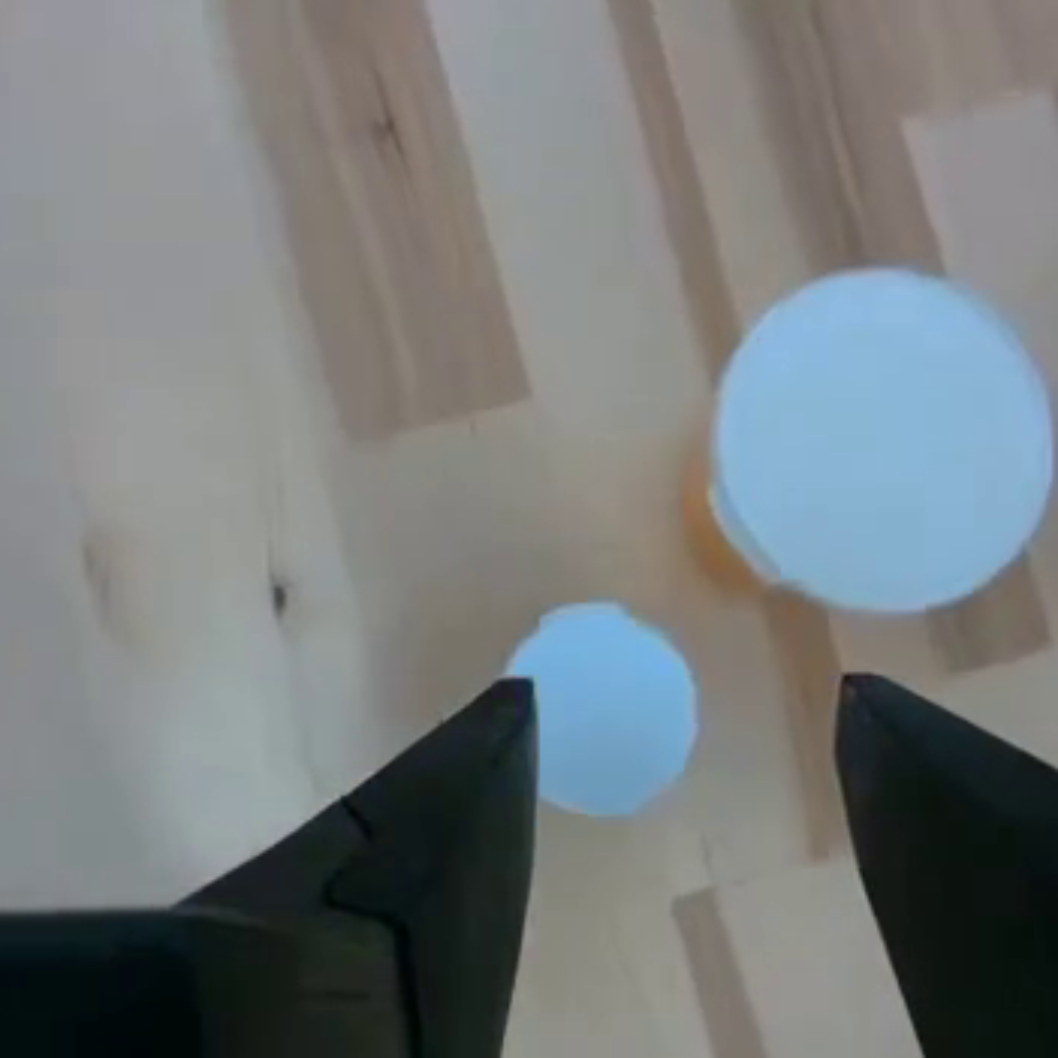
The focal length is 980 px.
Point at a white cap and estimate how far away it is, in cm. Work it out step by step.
Position in the image: (878, 495)
Opposite edges: (880, 269), (880, 610)
Apparent span = 610 − 269 = 341 px
True span ≈ 4.4 cm
Distance = focal length × true span / apparent span = 980 × 4.4 / 341 = 12.6 cm
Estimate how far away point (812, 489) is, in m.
0.125
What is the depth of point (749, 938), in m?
0.185
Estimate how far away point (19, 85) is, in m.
0.189
